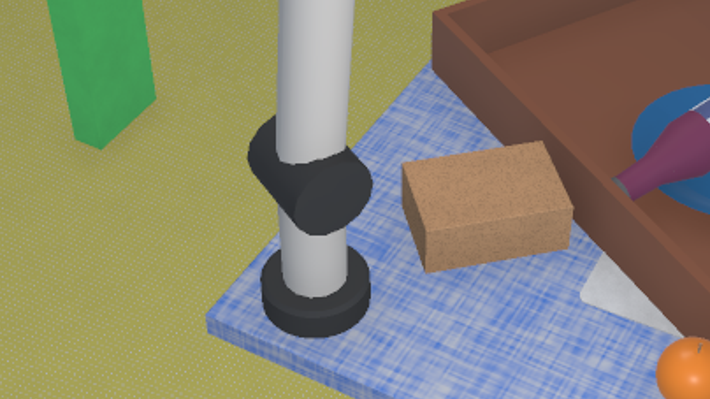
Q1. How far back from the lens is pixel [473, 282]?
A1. That's 1.31 m.

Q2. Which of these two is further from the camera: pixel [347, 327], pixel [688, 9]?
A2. Pixel [688, 9], by depth.

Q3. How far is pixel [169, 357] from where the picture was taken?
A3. Maybe 2.34 m.

